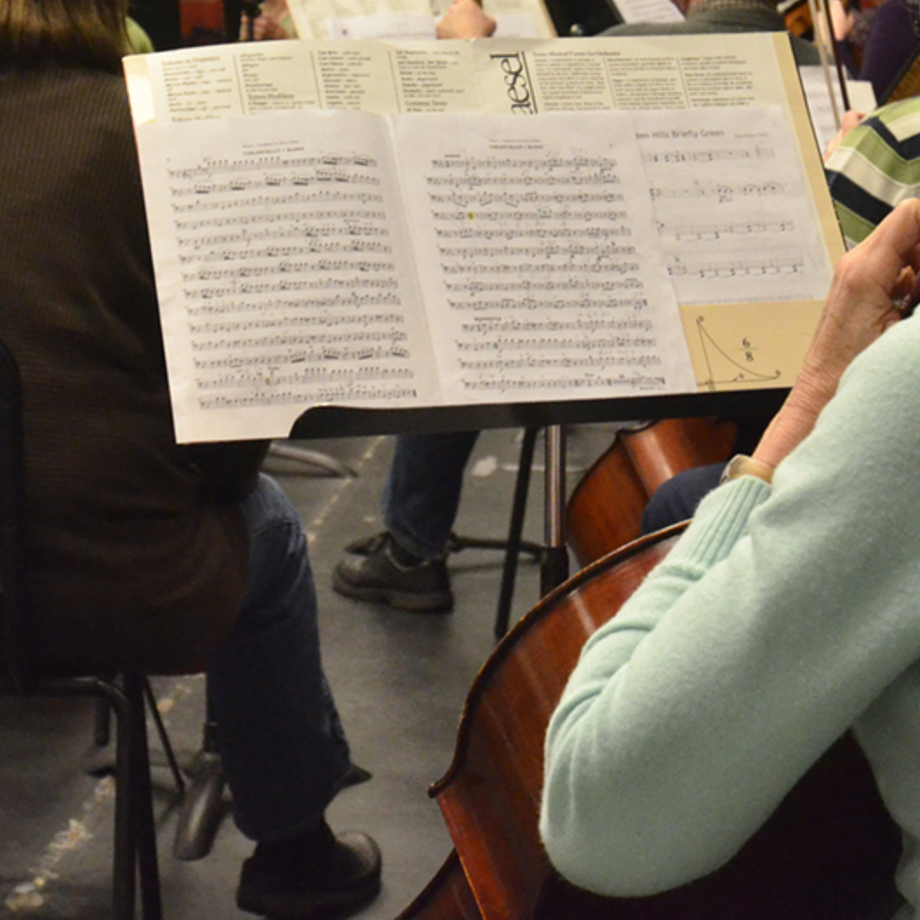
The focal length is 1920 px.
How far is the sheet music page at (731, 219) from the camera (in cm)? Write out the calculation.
Endpoints: (635, 118), (823, 296)
Real span ≈ 27.0 cm
Apparent span = √((823 - 635)² + (296 - 118)²) = 259 px
Distance = focal length · real span / apparent span = 1920 · 27.0 / 259 = 200.2 cm
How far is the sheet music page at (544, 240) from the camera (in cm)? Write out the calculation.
Endpoints: (395, 122), (694, 390)
Real span ≈ 39.9 cm
Apparent span = √((694 - 395)² + (390 - 122)²) = 402 px
Distance = focal length · real span / apparent span = 1920 · 39.9 / 402 = 190.6 cm
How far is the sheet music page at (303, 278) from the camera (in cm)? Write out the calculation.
Endpoints: (237, 117), (281, 437)
Real span ≈ 30.7 cm
Apparent span = √((281 - 237)² + (437 - 117)²) = 323 px
Distance = focal length · real span / apparent span = 1920 · 30.7 / 323 = 182.5 cm
